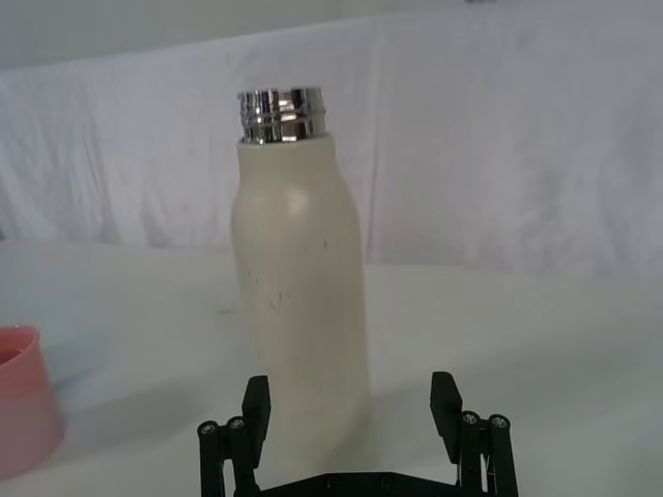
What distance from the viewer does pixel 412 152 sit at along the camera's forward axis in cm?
54.3

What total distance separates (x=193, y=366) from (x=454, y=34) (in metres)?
0.466

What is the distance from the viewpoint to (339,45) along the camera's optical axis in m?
0.519

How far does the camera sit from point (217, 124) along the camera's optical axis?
618 mm

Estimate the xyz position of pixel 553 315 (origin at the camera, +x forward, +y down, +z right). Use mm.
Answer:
(423, 63, 227)

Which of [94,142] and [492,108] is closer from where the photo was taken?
[492,108]

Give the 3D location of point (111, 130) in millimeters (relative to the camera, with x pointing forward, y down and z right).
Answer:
(686, -210, -381)

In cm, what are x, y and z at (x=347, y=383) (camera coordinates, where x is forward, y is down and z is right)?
(20.2, 6.4, 0.6)

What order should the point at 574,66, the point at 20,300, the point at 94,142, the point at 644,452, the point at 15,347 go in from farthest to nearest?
the point at 94,142 → the point at 20,300 → the point at 574,66 → the point at 15,347 → the point at 644,452

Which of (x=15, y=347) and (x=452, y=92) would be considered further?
(x=452, y=92)

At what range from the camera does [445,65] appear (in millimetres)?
492

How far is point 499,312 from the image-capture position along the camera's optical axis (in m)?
0.438

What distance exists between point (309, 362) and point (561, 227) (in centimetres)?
46.0

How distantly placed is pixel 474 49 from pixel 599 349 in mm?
355

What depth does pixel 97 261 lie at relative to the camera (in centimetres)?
67.4

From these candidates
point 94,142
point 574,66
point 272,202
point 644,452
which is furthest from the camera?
point 94,142

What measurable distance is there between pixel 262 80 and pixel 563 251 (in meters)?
0.469

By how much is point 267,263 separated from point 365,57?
43.0 cm

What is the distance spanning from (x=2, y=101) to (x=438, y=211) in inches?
31.28

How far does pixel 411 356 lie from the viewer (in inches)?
14.75

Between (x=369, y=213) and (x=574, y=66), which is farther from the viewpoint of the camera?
(x=369, y=213)

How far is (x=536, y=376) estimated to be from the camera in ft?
1.101

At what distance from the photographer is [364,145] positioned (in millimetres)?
557
